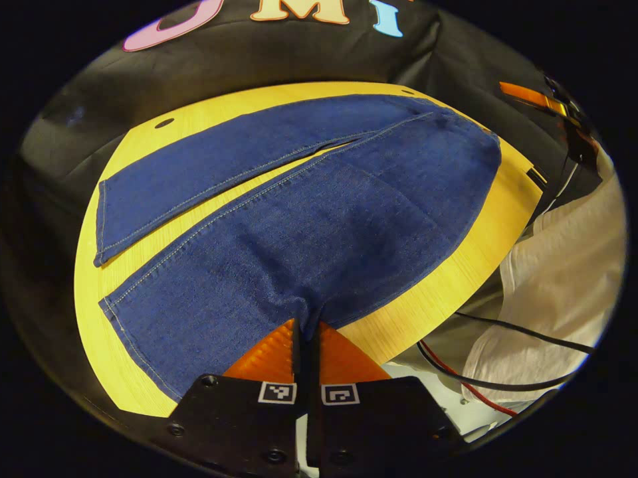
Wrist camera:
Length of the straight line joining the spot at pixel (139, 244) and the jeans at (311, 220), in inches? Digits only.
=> 7.5
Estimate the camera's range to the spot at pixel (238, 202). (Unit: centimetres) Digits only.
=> 19.9
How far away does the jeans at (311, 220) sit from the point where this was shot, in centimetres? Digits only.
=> 19.0
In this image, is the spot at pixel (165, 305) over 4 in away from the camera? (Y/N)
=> Y.
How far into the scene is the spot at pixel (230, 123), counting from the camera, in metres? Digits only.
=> 0.290
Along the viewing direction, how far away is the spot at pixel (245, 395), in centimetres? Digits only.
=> 5.4
